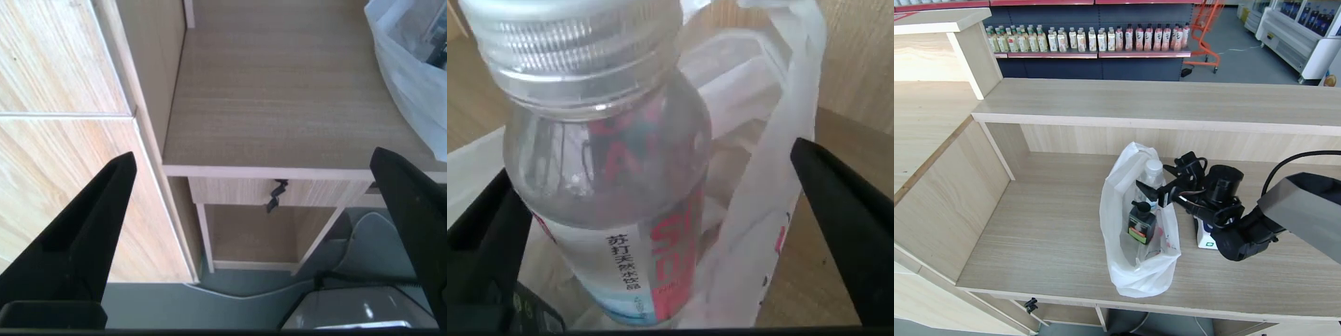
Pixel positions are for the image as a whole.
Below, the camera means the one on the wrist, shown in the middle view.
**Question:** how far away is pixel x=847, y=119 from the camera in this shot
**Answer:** Somewhere near 11.8 inches.

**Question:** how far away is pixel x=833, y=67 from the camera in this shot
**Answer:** Somewhere near 10.7 inches.

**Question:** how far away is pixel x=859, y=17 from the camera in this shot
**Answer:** Somewhere near 9.4 inches.

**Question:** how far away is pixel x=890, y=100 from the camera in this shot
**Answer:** Somewhere near 10.2 inches.

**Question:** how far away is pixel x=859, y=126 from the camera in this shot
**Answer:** Somewhere near 11.9 inches.

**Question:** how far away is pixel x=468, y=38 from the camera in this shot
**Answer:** Somewhere near 16.7 inches.

